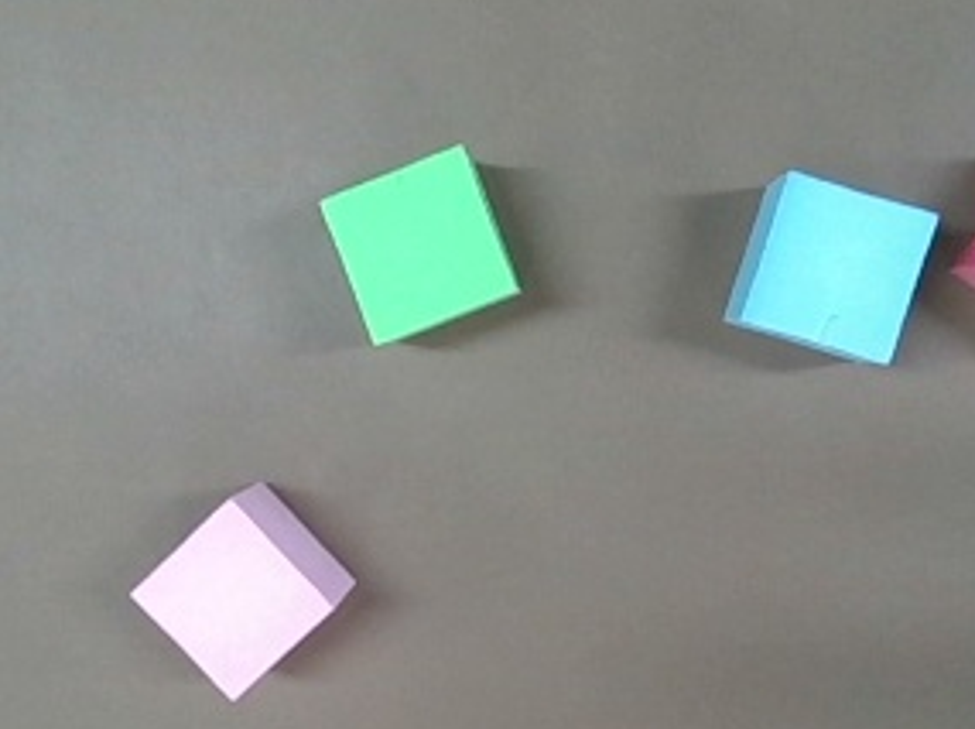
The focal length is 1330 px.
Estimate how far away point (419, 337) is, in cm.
58.0
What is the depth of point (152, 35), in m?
0.565
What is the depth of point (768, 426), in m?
0.578
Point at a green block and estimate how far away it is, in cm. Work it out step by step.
Pixel: (412, 231)
Endpoints: (392, 174), (449, 321)
Size in pixels = sqrt((449 - 392)^2 + (321 - 174)^2) = 158 px
Physical size ≈ 6.0 cm
Distance from the camera = focal length * physical size / size in pixels = 1330 * 6.0 / 158 = 50.5 cm
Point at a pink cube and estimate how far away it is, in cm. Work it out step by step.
Pixel: (248, 590)
Endpoints: (182, 649), (305, 531)
Size in pixels = sqrt((305 - 182)^2 + (649 - 531)^2) = 170 px
Physical size ≈ 7.1 cm
Distance from the camera = focal length * physical size / size in pixels = 1330 * 7.1 / 170 = 55.5 cm
